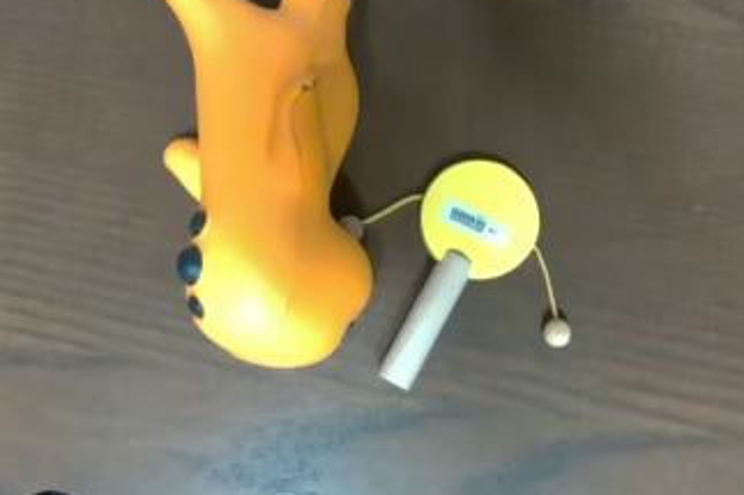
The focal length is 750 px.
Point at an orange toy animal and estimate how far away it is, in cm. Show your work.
Position in the image: (272, 265)
Opposite edges: (247, 0), (283, 367)
Size in pixels = sqrt((283 - 247)^2 + (367 - 0)^2) = 369 px
Actual size: about 13.1 cm
Depth = focal length * actual size / size in pixels = 750 * 13.1 / 369 = 26.6 cm
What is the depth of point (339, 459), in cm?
31.3
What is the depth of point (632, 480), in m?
0.320
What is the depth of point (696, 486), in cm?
32.1
